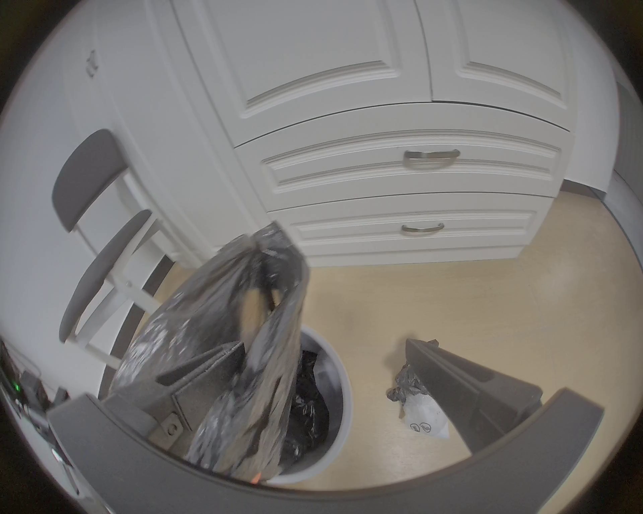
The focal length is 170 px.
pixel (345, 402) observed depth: 16.1 cm.
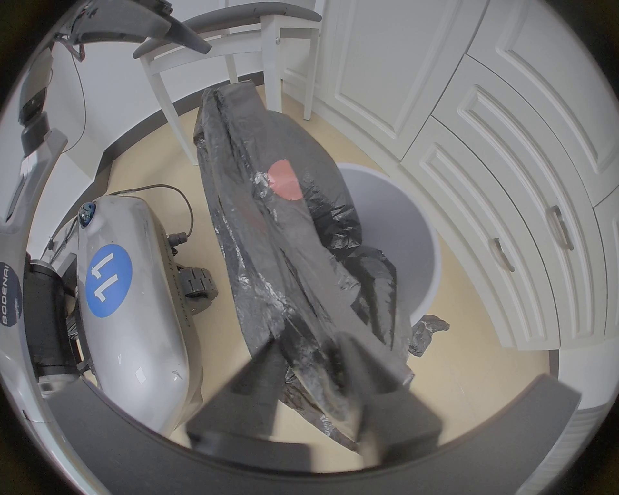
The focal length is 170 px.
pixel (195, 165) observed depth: 50.8 cm.
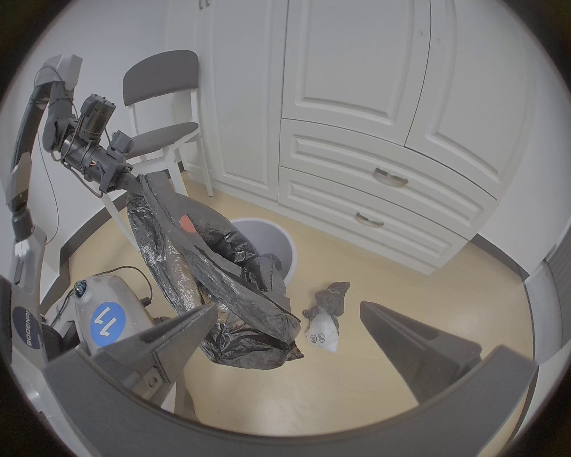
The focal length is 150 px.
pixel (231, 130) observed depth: 58.5 cm.
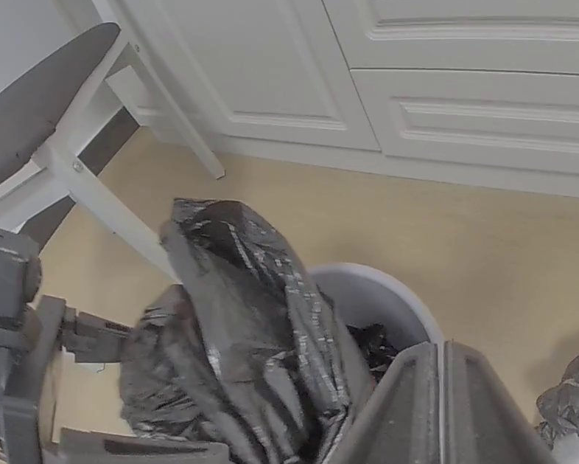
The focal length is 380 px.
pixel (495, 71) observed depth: 38.7 cm.
